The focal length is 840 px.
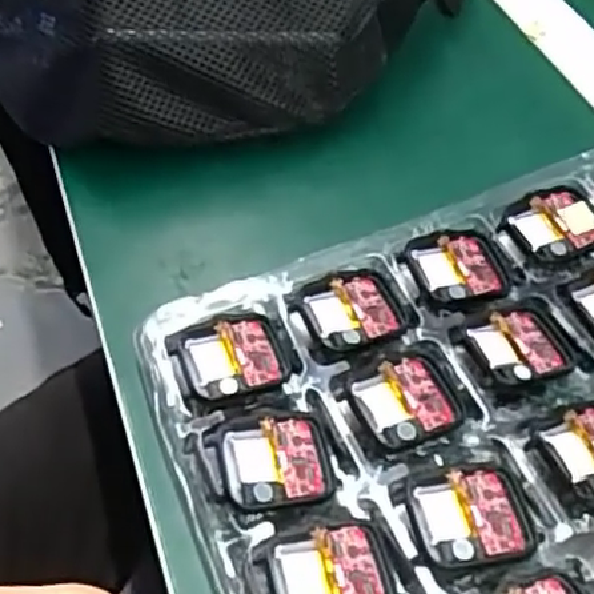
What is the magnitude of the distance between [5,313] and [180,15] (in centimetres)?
94.0

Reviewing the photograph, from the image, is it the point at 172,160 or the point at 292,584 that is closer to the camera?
the point at 292,584

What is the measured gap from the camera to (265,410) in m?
0.34

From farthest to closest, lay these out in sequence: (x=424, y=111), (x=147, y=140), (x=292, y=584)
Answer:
(x=424, y=111)
(x=147, y=140)
(x=292, y=584)

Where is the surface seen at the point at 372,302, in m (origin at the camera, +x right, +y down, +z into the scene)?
(0.033, 0.002, 0.373)

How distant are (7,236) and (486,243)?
1.10 m

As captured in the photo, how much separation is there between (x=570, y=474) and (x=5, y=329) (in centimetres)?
107.6

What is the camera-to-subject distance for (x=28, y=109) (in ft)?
1.50

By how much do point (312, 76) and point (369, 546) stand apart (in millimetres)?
243

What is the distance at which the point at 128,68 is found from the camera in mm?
414

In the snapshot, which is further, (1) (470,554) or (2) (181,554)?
(2) (181,554)

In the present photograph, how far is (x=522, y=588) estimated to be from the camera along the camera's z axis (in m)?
0.30

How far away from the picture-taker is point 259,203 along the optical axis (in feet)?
1.47

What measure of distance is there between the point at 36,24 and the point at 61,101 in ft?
0.14

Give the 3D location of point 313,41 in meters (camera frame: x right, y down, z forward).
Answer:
(0.009, -0.134, 0.430)

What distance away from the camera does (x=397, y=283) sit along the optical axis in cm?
38.5

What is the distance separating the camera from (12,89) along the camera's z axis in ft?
1.50

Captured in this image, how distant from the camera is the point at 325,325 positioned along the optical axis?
1.189 feet

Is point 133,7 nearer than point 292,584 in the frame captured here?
No

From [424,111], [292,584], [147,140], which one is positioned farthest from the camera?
[424,111]

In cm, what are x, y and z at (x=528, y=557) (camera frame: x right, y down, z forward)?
(8.1, 9.1, 30.5)

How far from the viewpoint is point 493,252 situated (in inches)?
15.45

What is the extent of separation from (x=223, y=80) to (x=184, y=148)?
1.70 inches
